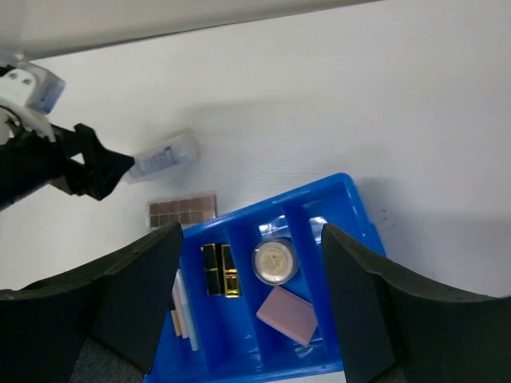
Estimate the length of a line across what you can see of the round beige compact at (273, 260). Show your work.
Actual size: about 5.9 cm
Endpoints: (267, 240), (281, 283)
Size in pixels = sqrt((281 - 267)^2 + (283 - 240)^2) = 45 px
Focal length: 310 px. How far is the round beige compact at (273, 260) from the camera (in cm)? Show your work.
Depth = focal length * actual size / size in pixels = 310 * 5.9 / 45 = 40.6 cm
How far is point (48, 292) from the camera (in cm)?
6.7
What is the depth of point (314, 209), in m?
0.426
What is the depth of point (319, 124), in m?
0.440
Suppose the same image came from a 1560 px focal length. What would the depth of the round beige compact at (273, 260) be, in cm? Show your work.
Depth = focal length * actual size / size in pixels = 1560 * 5.9 / 45 = 204.5 cm
